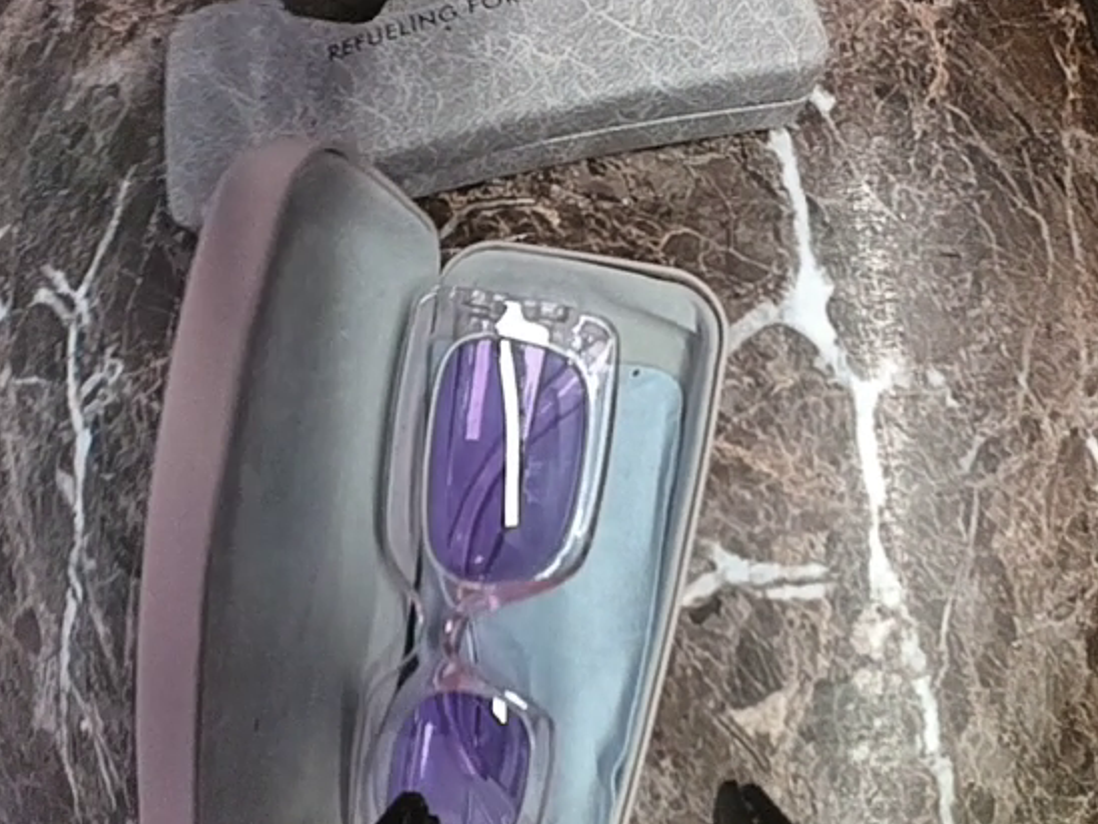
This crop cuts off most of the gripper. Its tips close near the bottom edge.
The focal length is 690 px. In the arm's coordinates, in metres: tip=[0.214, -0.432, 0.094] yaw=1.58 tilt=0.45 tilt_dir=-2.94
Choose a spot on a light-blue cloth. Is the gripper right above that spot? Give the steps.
Light-blue cloth: at (570, 644)
Where the gripper would land: (605, 683)
Error right in the image ≈ -0.008 m
Error up in the image ≈ 0.010 m
Image right, in the arm's axes = (cos(yaw), sin(yaw)) = (cos(1.58), sin(1.58)) = (-0.009, 1.000)
Image up, in the arm's axes = (-sin(yaw), cos(yaw)) = (-1.000, -0.009)
Move = error right * image right + error up * image up = -0.008 * (-0.009, 1.000) + 0.010 * (-1.000, -0.009) = (-0.010, -0.008) m
Goal = tip + move = (0.214, -0.432) + (-0.010, -0.008) = (0.204, -0.440) m
Distance to move = sqrt((-0.010)^2 + (-0.008)^2) = 0.013 m
Lined up (within 0.02 m)? 0.013 < 0.02, so yes
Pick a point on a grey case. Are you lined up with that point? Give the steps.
Grey case: at (489, 73)
Where the gripper would land: (605, 683)
Error right in the image ≈ -0.019 m
Error up in the image ≈ 0.137 m
Image right, in the arm's axes = (cos(yaw), sin(yaw)) = (cos(1.58), sin(1.58)) = (-0.009, 1.000)
Image up, in the arm's axes = (-sin(yaw), cos(yaw)) = (-1.000, -0.009)
Move = error right * image right + error up * image up = -0.019 * (-0.009, 1.000) + 0.137 * (-1.000, -0.009) = (-0.137, -0.020) m
Goal = tip + move = (0.214, -0.432) + (-0.137, -0.020) = (0.077, -0.452) m
Distance to move = sqrt((-0.137)^2 + (-0.020)^2) = 0.138 m
Lined up (within 0.02 m)? 0.138 >= 0.02, so no
